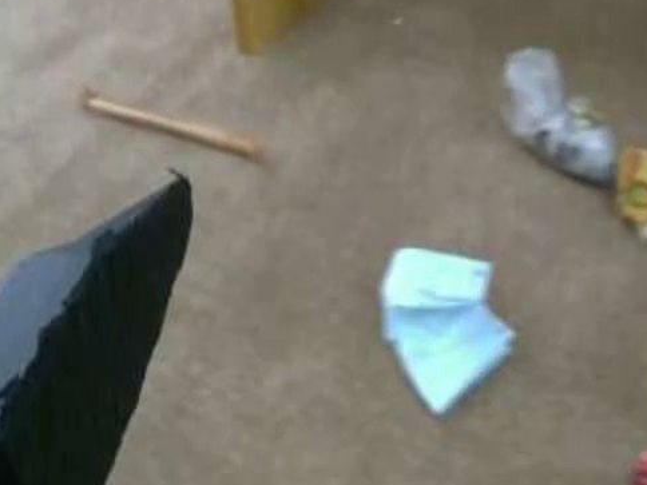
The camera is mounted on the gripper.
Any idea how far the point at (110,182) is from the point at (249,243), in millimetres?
195 mm

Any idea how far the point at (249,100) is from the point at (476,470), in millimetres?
494 mm

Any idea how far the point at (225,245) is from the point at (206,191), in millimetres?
83 mm

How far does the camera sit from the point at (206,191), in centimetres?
71.4 cm

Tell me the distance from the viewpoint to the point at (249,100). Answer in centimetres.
82.5 cm

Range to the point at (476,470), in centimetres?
45.7 cm

